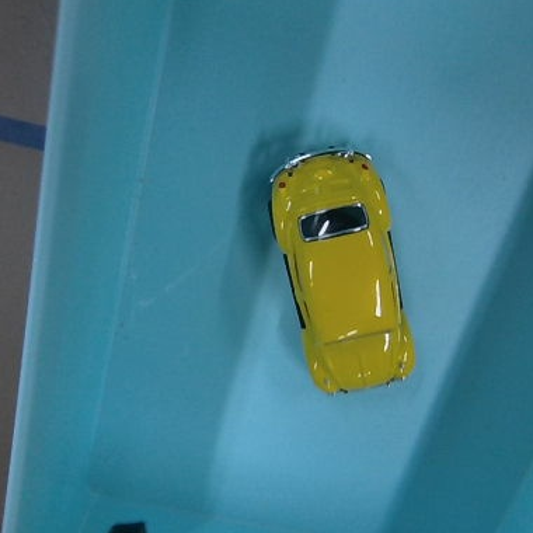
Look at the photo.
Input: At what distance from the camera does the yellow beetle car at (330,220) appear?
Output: 24.5 centimeters
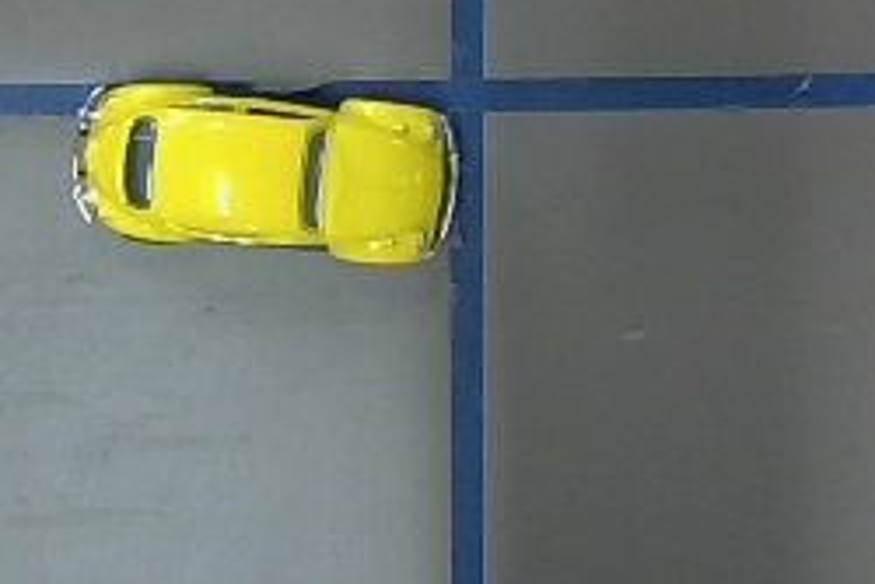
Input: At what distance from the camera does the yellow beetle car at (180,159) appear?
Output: 46.0 centimeters
